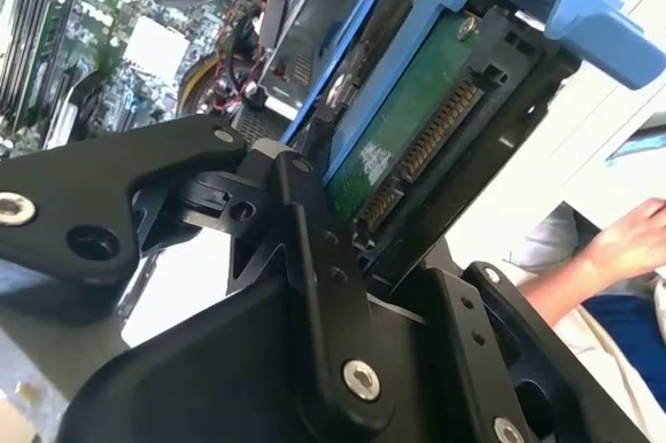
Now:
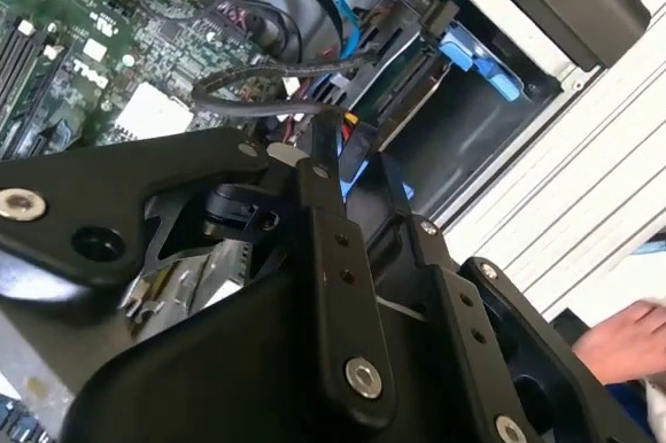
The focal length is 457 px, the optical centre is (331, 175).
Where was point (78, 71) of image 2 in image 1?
[86, 13]
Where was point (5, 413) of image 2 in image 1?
hidden
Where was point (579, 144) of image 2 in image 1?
hidden
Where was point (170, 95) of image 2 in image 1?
[166, 26]
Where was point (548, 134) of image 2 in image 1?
hidden
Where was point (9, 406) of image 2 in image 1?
hidden
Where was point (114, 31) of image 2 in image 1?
out of view
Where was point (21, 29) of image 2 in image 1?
out of view
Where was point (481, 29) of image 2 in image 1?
out of view
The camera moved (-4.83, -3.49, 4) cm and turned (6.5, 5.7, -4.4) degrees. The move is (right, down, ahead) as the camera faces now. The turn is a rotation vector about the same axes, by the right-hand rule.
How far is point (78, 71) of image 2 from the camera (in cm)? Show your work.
In image 1: (86, 13)
Lens distortion: small
With the camera's turn undone = (86, 13) rotated by (-6.5, -5.7, 4.4) degrees = (46, 42)
Shift in x = 46 - 78 = -32 px
Pixels from centre = 46 - 331 = -285 px
Depth = (focal length · move right - pixels from centre · move ahead) / shift = (457 · (-4.83) - (-285) · 4) / (-32) = (-2207.31 - (-1140)) / (-32) = -1067.31 / (-32) = 33.4 cm
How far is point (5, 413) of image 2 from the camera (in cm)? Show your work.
In image 1: hidden, so can't triangulate
Depth ≈ 31.9 cm
